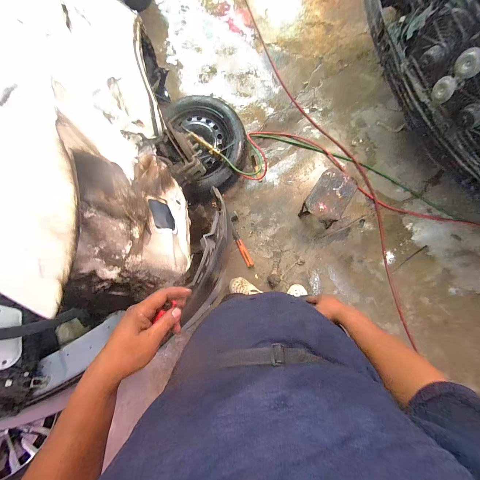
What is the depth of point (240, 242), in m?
1.452
